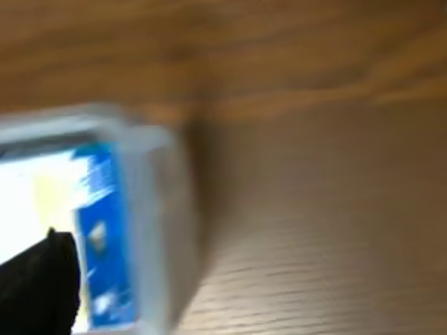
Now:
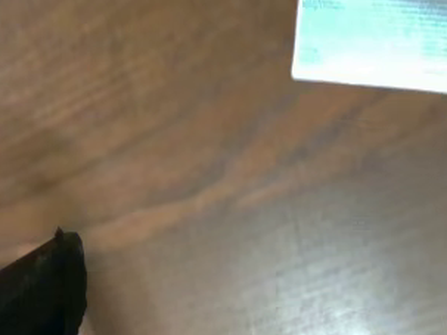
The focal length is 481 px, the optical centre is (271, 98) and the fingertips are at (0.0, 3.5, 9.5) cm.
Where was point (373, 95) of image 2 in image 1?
out of view
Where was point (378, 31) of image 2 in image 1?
out of view
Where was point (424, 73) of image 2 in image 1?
out of view
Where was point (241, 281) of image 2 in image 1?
[359, 165]
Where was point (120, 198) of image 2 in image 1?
[259, 78]
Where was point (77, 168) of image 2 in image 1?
[224, 45]
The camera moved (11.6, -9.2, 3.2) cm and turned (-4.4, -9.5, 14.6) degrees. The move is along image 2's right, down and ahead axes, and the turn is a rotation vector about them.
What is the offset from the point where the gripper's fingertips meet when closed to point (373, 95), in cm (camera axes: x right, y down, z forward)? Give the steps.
Same point in image 1: out of view, so can't triangulate
Depth by eye ≈ 21.5 cm
Right of the camera = (x − centre x) × depth ÷ focal length = (373 − 271) × 21.5 ÷ 481 = 4.6 cm
Down from the camera = (y − centre y) × depth ÷ focal length = (95 − 98) × 21.5 ÷ 481 = -0.1 cm
From the fingertips = (right, down, depth) − fingertips = (4.6, -0.1, 21.5) − (0.0, 3.5, 9.5) = (4.6, -3.6, 12.0) cm
Between the fingers? no
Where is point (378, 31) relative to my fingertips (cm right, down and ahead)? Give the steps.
Same point in image 1: out of view, so can't triangulate
Depth by eye ≈ 18.6 cm
Right of the camera = (x − centre x) × depth ÷ focal length = (378 − 271) × 18.6 ÷ 481 = 4.1 cm
Down from the camera = (y − centre y) × depth ÷ focal length = (31 − 98) × 18.6 ÷ 481 = -2.6 cm
From the fingertips = (right, down, depth) − fingertips = (4.1, -2.6, 18.6) − (0.0, 3.5, 9.5) = (4.1, -6.1, 9.1) cm
Between the fingers? no
